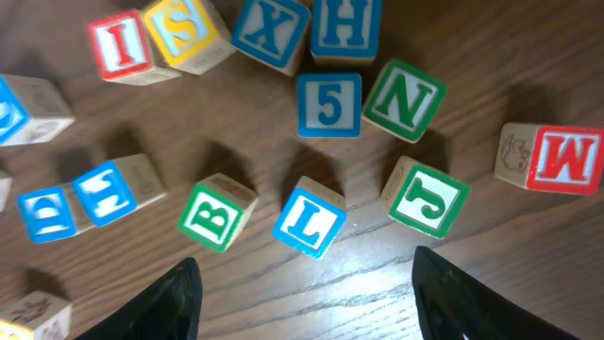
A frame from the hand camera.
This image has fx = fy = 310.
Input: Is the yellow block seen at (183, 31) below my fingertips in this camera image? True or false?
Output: false
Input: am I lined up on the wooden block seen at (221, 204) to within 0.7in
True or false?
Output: false
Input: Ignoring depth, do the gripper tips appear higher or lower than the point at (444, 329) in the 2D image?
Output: higher
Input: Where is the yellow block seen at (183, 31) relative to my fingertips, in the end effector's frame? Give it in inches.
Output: 2.2in left, then 2.8in up, then 3.6in forward
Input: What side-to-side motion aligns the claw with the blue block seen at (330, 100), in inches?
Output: 0.6in right
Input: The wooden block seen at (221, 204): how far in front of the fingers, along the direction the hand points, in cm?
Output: approx. 6.7cm
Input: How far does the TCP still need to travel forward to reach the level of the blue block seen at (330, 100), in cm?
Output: approx. 7.4cm
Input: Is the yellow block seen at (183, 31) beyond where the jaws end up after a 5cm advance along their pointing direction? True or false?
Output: true
